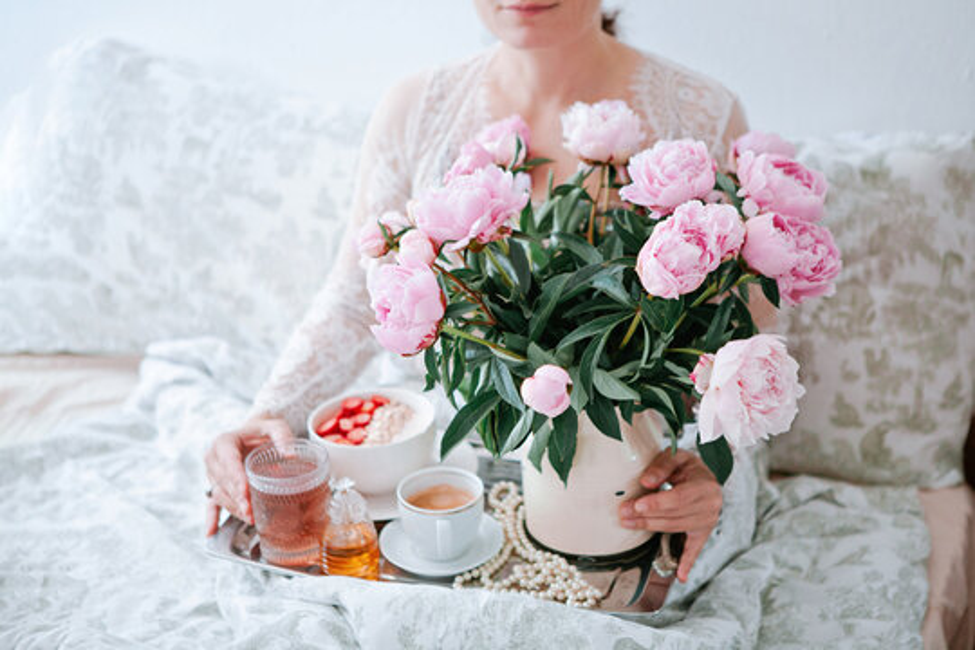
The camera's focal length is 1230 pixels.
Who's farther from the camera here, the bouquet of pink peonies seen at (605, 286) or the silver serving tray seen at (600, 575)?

The silver serving tray.

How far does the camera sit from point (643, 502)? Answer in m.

1.153m.

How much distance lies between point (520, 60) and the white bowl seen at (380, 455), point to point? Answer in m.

0.530m.

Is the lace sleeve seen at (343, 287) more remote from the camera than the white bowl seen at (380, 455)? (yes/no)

Yes.

